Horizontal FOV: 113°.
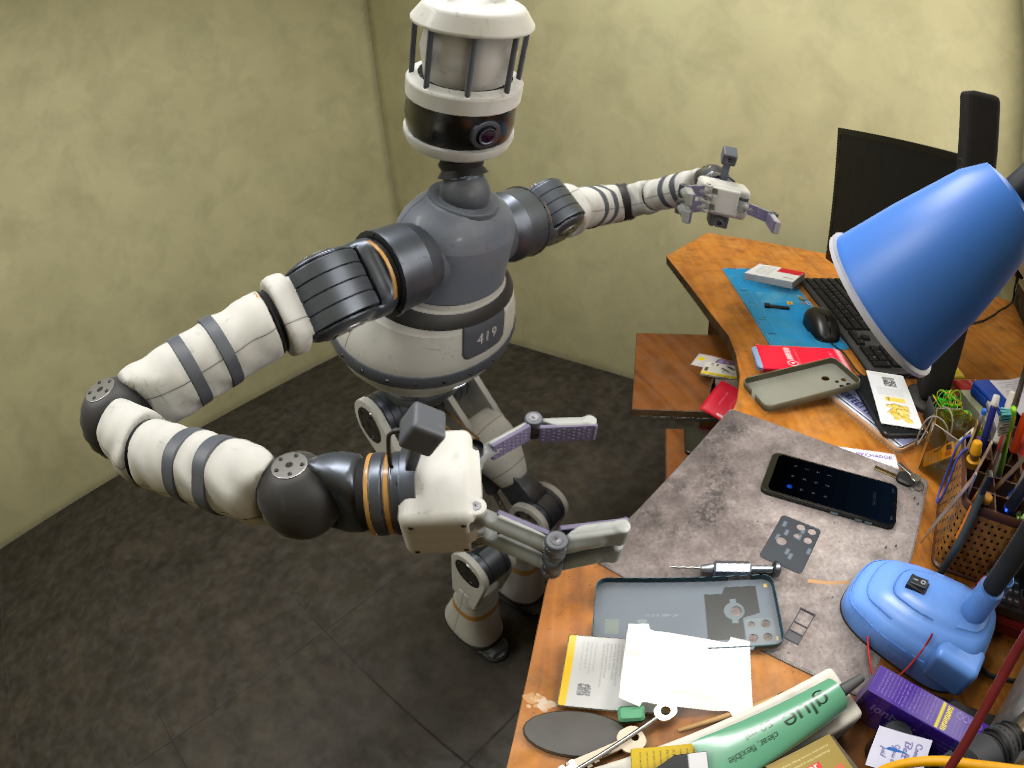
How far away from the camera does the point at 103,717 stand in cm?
91.8

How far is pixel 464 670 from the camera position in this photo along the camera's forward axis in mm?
1127

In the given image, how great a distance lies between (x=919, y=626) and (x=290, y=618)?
145.5cm

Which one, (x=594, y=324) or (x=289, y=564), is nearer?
(x=289, y=564)

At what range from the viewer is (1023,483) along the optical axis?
11.14 inches

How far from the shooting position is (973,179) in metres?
0.192

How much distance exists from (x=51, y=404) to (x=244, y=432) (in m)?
0.948

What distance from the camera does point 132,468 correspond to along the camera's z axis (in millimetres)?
372

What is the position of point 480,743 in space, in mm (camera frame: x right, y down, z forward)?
(-69, 792, 952)

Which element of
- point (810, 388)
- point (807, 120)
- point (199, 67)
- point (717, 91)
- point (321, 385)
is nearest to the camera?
point (810, 388)

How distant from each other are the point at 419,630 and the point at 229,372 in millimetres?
994

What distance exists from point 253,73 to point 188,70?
0.329m

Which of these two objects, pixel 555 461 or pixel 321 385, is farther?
pixel 321 385

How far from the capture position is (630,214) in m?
1.060

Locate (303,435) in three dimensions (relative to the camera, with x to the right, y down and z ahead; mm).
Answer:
(-898, 222, 2106)

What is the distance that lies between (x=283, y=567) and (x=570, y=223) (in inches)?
52.33

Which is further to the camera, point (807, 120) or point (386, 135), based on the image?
point (386, 135)

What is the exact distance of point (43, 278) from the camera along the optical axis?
58.55 inches

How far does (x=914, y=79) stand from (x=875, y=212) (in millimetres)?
761

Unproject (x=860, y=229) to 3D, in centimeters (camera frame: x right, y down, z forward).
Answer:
(21.7, -9.6, 26.2)

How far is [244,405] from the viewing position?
94.28 inches

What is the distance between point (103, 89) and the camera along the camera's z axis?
143.1 centimetres

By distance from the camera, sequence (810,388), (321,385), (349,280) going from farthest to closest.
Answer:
(321,385) → (810,388) → (349,280)
